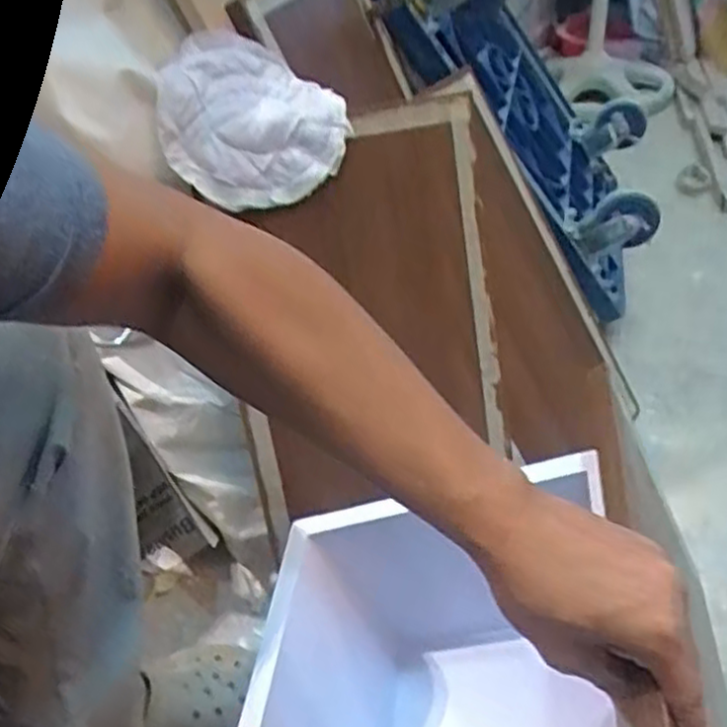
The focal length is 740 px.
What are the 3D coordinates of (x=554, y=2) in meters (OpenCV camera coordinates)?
(0.620, -1.172, 2.413)

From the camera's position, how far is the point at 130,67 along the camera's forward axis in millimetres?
619

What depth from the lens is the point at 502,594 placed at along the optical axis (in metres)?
0.407

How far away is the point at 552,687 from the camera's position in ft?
2.259

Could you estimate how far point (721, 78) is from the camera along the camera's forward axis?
2.019m

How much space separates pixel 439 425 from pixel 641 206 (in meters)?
0.847

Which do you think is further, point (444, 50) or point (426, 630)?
point (444, 50)

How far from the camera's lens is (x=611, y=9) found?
2.452 m

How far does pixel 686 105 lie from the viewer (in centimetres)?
219.4

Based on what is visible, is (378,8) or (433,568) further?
(378,8)

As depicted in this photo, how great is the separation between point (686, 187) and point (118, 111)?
4.613 ft

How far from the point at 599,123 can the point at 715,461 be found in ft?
2.531

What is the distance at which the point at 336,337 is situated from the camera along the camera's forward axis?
384mm

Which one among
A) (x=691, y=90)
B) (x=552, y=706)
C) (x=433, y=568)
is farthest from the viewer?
(x=691, y=90)

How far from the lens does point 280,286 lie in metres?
0.382

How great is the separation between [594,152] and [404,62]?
2.266 ft

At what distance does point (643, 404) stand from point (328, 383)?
89.1cm

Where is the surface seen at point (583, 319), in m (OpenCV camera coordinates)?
(0.305, -0.061, 1.031)

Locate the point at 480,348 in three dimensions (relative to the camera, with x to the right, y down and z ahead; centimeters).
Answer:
(13.1, -1.7, 83.3)

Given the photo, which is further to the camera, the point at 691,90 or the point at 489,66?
the point at 691,90

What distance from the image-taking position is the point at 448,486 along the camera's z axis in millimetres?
391

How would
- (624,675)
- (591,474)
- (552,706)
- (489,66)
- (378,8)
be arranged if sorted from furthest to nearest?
(489,66), (378,8), (552,706), (591,474), (624,675)

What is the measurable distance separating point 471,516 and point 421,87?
2.575 ft
